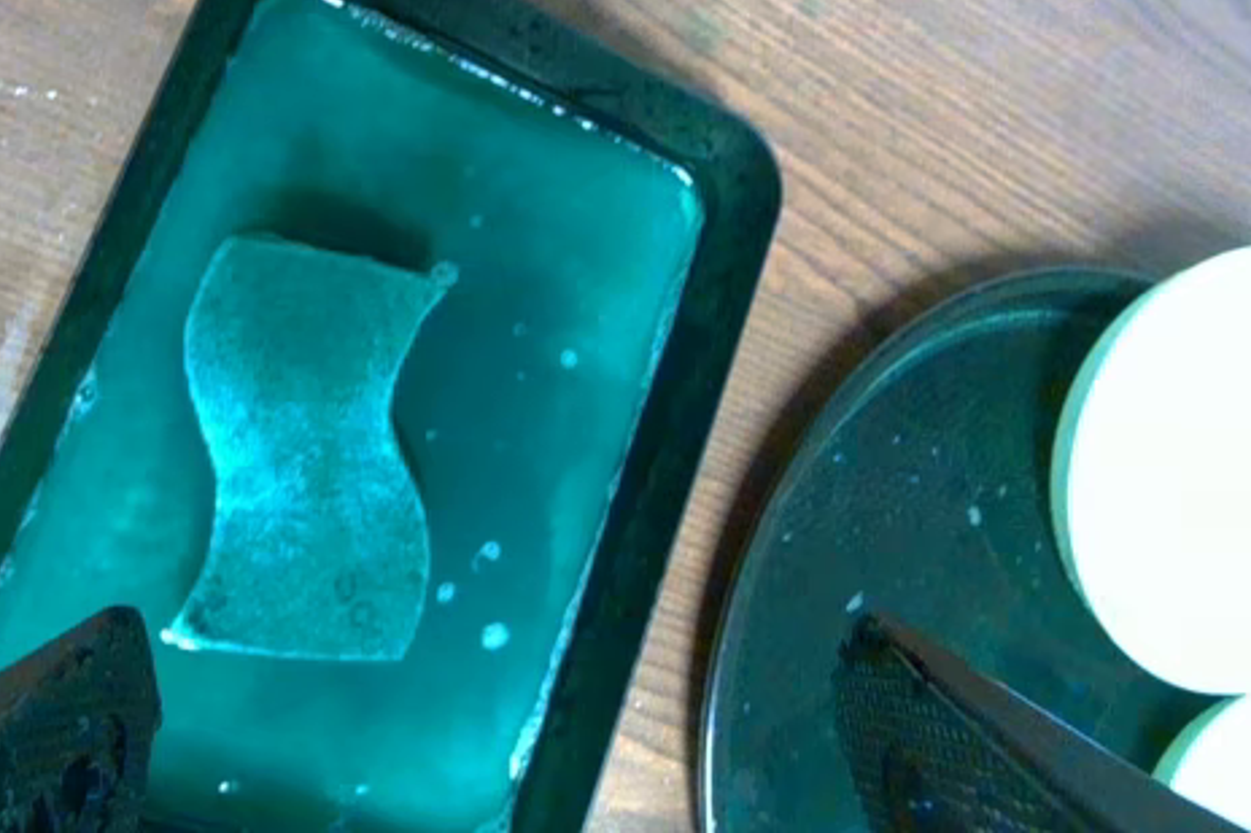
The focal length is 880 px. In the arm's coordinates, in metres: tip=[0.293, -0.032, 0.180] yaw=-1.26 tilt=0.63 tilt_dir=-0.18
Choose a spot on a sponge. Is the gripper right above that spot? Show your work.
Sponge: pixel (303, 483)
Going straight down, the gripper lands at: (308, 514)
Gap right in the image ≈ -0.001 m
Gap up in the image ≈ 0.009 m
Image right, in the arm's axes = (cos(yaw), sin(yaw)) = (cos(-1.26), sin(-1.26)) = (0.306, -0.952)
Image up, in the arm's axes = (-sin(yaw), cos(yaw)) = (0.952, 0.306)
Move = gap right × image right + gap up × image up = -0.001 × (0.306, -0.952) + 0.009 × (0.952, 0.306) = (0.008, 0.004) m
New position = tip + move = (0.293, -0.032) + (0.008, 0.004) = (0.301, -0.028) m
Distance to move = √(0.008² + 0.004²) = 0.009 m
Lined up (within 0.02 m)? 0.009 < 0.02, so yes
